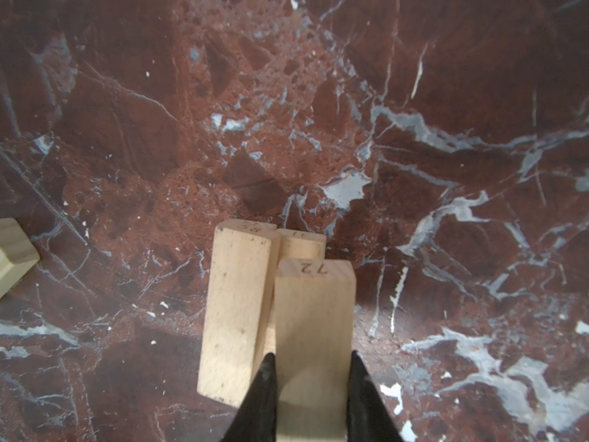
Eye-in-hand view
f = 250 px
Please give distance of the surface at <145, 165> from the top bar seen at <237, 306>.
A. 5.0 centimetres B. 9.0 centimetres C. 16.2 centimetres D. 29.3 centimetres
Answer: B
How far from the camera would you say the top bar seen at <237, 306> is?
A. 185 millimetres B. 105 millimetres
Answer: B
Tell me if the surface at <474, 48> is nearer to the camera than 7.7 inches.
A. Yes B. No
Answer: A
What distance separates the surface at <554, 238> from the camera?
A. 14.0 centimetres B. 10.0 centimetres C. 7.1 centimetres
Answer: B
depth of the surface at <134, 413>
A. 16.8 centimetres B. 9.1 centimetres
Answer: A
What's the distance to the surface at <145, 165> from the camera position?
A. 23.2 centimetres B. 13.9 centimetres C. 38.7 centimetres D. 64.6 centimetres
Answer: B
